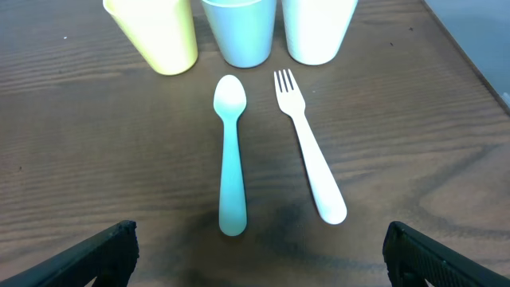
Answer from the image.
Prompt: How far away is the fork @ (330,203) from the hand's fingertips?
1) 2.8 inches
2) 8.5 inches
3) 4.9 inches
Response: 3) 4.9 inches

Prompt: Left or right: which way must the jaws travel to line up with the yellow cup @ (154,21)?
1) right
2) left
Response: 2) left

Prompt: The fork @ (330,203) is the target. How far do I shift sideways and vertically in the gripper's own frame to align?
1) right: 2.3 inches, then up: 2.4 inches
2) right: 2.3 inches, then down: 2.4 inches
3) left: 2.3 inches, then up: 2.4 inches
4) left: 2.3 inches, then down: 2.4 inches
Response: 2) right: 2.3 inches, then down: 2.4 inches

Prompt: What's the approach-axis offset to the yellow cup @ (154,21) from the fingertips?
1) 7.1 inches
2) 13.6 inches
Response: 1) 7.1 inches

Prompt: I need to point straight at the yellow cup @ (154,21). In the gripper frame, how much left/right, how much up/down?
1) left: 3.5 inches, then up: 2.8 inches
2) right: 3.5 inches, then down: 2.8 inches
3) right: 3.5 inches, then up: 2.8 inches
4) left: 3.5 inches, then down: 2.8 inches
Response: 1) left: 3.5 inches, then up: 2.8 inches

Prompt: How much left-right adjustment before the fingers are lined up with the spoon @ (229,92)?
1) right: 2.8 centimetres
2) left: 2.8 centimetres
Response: 2) left: 2.8 centimetres

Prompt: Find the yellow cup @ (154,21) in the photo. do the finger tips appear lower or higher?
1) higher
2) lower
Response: 2) lower

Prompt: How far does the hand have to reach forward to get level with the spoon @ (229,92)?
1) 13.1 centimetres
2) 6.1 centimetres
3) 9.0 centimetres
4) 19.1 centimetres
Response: 4) 19.1 centimetres

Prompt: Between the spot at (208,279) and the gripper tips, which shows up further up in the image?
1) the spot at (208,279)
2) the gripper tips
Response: 2) the gripper tips

